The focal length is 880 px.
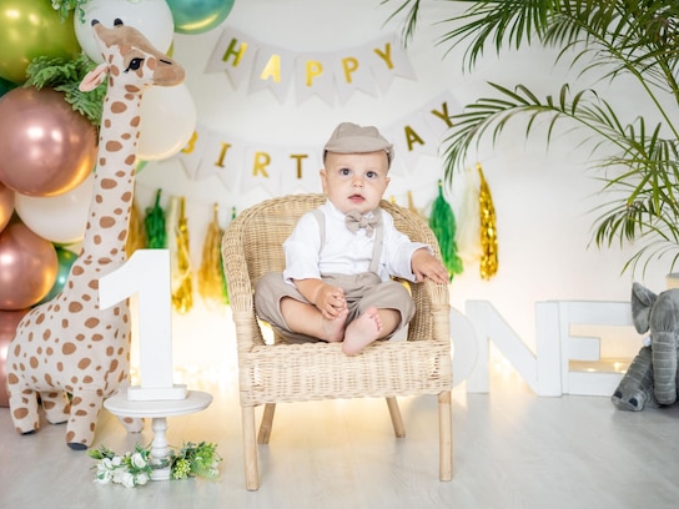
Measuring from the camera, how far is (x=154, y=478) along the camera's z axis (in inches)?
86.9

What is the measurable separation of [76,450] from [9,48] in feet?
4.06

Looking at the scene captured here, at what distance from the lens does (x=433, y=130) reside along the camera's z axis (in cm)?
370

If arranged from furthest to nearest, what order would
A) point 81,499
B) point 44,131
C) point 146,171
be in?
point 146,171 → point 44,131 → point 81,499

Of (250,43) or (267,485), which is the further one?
(250,43)

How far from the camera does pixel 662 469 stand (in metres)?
2.24

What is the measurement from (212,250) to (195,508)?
1.73 m

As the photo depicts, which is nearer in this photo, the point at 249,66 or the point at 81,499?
the point at 81,499

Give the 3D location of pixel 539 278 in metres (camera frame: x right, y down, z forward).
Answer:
(0.86, 0.10, 3.79)

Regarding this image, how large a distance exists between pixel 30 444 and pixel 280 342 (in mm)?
803

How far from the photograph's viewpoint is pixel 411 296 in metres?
2.38

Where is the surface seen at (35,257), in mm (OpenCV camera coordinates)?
(-1012, 10, 2907)

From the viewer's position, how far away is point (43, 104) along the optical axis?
2617 millimetres

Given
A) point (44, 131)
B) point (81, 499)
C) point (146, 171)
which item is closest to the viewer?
point (81, 499)

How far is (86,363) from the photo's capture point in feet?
8.27

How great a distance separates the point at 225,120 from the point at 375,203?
56.3 inches

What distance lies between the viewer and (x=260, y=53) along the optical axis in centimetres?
361

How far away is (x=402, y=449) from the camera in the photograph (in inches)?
97.4

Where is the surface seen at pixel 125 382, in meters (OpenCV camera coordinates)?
(-0.63, 0.38, 2.59)

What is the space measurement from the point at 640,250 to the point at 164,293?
232cm

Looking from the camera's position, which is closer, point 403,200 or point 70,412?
point 70,412

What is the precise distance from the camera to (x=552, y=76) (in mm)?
3725

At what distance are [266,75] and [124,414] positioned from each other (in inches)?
74.4
